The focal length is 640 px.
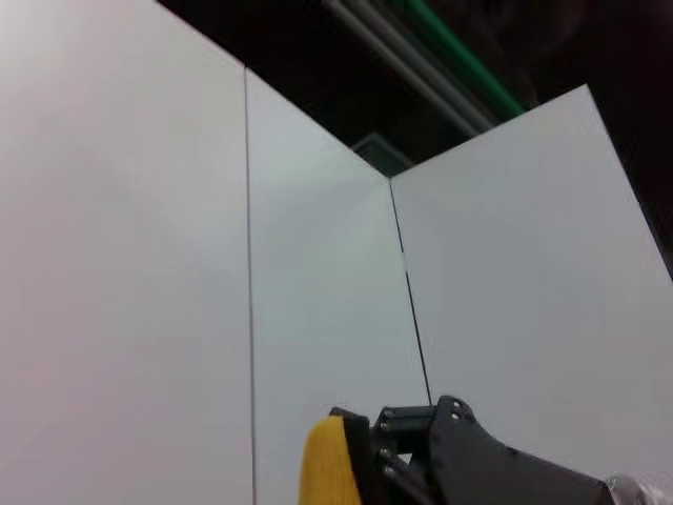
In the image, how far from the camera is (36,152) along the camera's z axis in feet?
1.924

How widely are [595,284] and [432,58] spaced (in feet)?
4.760

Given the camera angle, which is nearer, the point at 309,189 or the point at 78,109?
the point at 78,109

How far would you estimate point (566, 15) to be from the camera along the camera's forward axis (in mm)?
2355

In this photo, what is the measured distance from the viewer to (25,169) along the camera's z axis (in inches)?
22.41

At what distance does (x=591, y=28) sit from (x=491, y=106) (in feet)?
1.588

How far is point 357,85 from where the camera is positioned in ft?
7.541

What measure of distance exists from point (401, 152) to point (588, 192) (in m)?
1.618

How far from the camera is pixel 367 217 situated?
3.458 feet

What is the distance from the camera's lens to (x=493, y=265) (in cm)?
101.1

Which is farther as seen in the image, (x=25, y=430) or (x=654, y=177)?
(x=654, y=177)

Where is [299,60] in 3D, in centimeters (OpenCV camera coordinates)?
(-10.5, -67.8, 222.9)

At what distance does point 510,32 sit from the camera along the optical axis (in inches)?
94.45

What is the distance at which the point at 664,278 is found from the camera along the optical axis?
87.3 cm

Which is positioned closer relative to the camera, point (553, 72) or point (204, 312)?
point (204, 312)

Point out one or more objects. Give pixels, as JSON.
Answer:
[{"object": "yellow cloth", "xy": [324, 463]}]

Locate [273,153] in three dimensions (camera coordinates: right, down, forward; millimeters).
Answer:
(-79, -146, 906)

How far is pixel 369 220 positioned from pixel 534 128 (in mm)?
314
